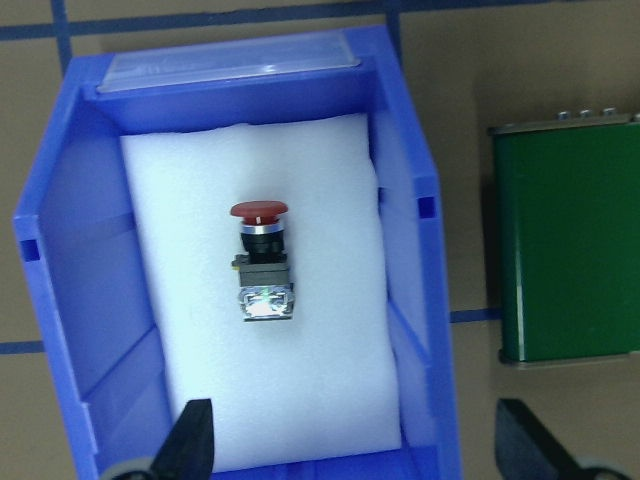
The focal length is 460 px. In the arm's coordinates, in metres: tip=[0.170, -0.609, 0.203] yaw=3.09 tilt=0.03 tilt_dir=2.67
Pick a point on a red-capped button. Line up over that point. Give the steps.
Red-capped button: pixel (263, 212)
Spot straight below the gripper: (335, 291)
Gap right in the picture ≈ -0.045 m
Gap up in the picture ≈ 0.061 m
Picture right, in the arm's axes = (cos(yaw), sin(yaw)) = (cos(3.09), sin(3.09)) = (-0.999, 0.052)
Picture up, in the arm's axes = (-sin(yaw), cos(yaw)) = (-0.052, -0.999)
Move = gap right × picture right + gap up × picture up = -0.045 × (-0.999, 0.052) + 0.061 × (-0.052, -0.999) = (0.042, -0.063) m
Goal = tip + move = (0.170, -0.609) + (0.042, -0.063) = (0.212, -0.672) m
Length of the move = √(0.042² + (-0.063)²) = 0.076 m
Lined up already (within 0.02 m)? 0.076 ≥ 0.02, so no
